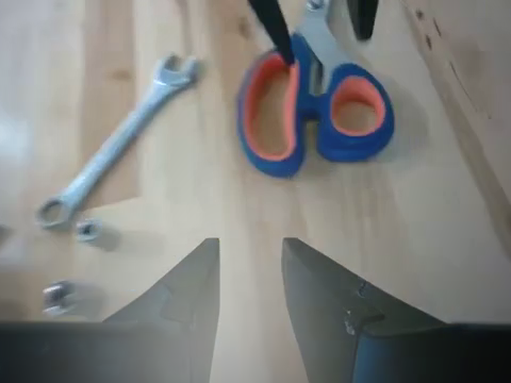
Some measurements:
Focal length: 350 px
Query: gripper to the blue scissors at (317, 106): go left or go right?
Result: right
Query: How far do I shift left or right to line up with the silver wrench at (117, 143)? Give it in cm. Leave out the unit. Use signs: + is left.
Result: +7.7
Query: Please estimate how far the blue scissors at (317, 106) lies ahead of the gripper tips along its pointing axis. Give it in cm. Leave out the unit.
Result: 9.0
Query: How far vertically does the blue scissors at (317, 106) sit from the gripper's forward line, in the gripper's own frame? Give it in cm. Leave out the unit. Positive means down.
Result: -3.7
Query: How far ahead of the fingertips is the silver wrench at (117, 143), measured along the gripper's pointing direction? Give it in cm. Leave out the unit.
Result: 11.6
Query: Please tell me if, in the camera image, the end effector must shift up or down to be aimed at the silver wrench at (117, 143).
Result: up
